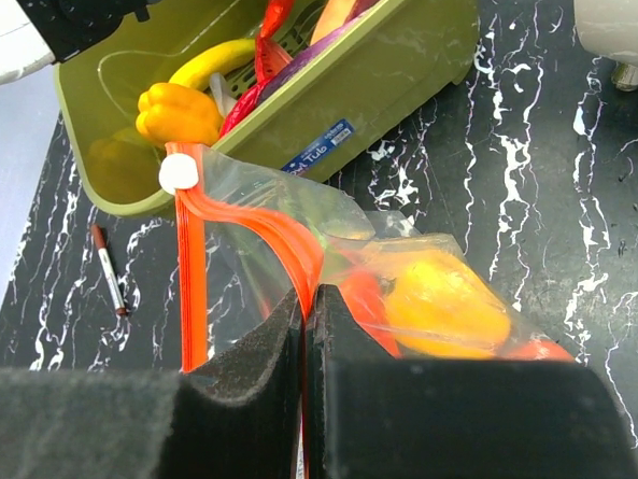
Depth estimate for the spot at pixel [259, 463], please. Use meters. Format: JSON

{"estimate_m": 0.064}

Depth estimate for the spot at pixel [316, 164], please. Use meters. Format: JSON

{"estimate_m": 0.426}

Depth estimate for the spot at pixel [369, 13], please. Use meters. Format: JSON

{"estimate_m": 0.306}

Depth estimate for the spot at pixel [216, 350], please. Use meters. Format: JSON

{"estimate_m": 0.502}

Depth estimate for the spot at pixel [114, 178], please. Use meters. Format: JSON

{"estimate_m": 0.436}

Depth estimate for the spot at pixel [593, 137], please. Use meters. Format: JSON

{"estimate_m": 0.379}

